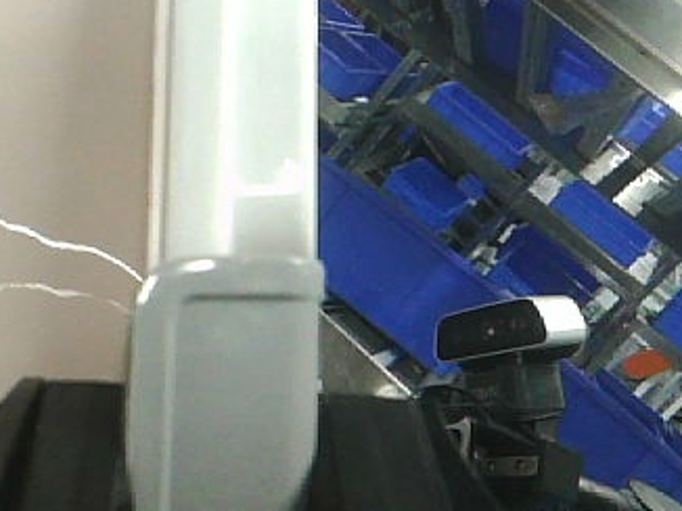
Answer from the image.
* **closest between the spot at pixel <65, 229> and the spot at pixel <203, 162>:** the spot at pixel <203, 162>
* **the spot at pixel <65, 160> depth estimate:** 136 mm
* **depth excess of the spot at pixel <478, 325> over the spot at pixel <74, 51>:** 424 mm
